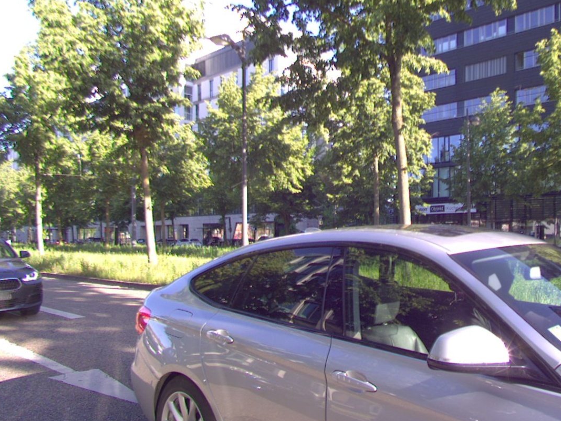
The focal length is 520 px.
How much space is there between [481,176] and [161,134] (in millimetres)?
21378

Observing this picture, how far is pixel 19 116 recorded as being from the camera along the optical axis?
26301mm

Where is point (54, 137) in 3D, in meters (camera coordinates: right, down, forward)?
(-9.65, -3.05, 24.69)

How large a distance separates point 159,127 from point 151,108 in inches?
24.1

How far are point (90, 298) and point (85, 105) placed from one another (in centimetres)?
689

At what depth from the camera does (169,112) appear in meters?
16.3

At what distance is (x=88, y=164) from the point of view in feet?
151

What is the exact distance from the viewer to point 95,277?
17.6 metres

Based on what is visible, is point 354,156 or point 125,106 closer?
point 125,106

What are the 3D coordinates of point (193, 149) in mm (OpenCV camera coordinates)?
(-5107, -3547, 32960)

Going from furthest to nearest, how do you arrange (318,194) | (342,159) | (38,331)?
(318,194) → (342,159) → (38,331)

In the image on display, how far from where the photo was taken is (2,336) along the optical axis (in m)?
8.59

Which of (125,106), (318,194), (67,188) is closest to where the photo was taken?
(125,106)

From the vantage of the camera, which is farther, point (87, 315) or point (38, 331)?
point (87, 315)

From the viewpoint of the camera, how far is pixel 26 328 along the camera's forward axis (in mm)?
9267

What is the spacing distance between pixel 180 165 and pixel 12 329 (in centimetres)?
3056

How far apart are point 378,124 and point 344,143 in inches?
86.9

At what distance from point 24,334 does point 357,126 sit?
1922 centimetres

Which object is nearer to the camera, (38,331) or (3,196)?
(38,331)

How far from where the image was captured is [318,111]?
38.3ft

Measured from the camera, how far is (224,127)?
3200 centimetres

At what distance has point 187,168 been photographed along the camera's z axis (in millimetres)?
40028

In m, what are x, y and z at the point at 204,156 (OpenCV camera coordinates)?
(-4.76, -3.34, 35.11)
